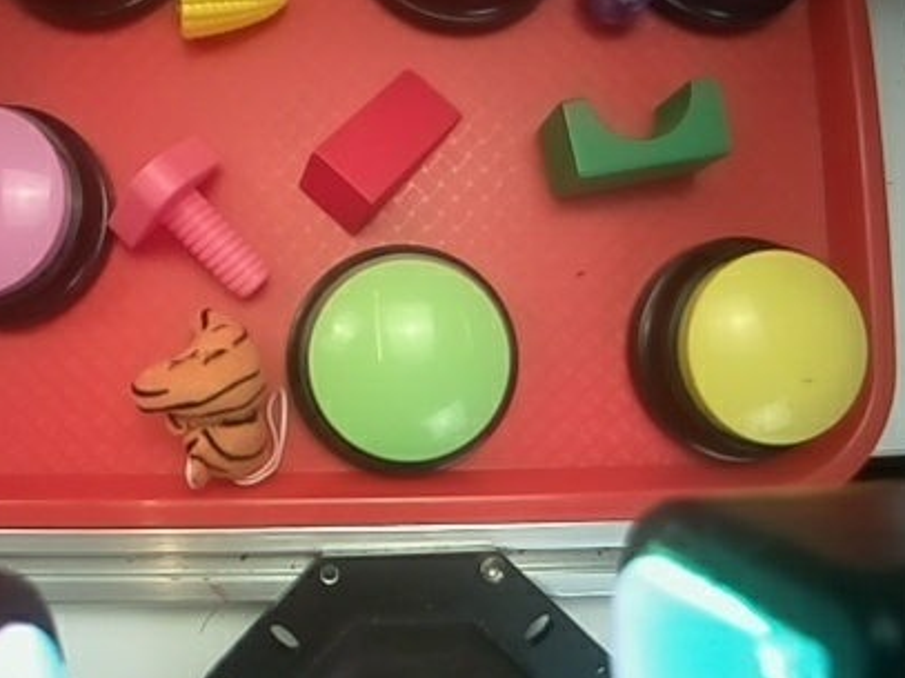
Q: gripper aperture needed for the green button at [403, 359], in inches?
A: Just about 3.3 inches.
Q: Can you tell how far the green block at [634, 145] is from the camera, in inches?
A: About 10.3 inches from the camera.
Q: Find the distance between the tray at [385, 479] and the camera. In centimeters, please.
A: 28.2 centimeters or so.
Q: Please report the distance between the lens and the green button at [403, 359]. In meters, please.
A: 0.255 meters from the camera.
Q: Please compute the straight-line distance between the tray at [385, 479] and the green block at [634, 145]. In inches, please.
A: Looks like 6.0 inches.
